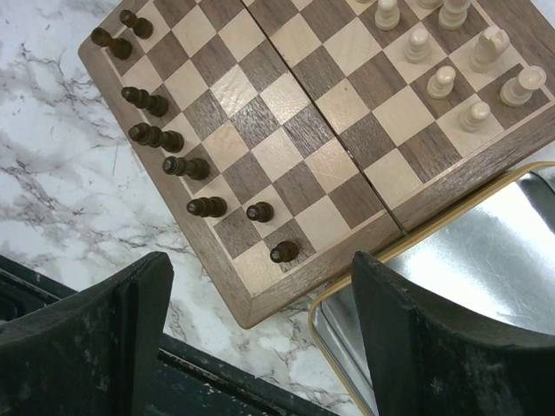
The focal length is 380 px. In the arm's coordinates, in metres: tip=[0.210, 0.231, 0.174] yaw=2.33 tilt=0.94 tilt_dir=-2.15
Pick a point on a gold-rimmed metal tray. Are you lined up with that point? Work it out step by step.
Gold-rimmed metal tray: pixel (513, 254)
Spot straight below the gripper: (322, 244)
Gap right in the image: about 0.129 m
Gap up in the image: about -0.008 m
Image right, in the arm's axes = (cos(yaw), sin(yaw)) = (cos(2.33), sin(2.33)) = (-0.688, 0.725)
Image up, in the arm's axes = (-sin(yaw), cos(yaw)) = (-0.725, -0.688)
Move = gap right * image right + gap up * image up = 0.129 * (-0.688, 0.725) + (-0.008) * (-0.725, -0.688) = (-0.083, 0.099) m
New position = tip + move = (0.210, 0.231) + (-0.083, 0.099) = (0.127, 0.330) m
Length of the move = sqrt((-0.083)^2 + 0.099^2) = 0.129 m
Lined up (within 0.02 m)? 0.129 >= 0.02, so no
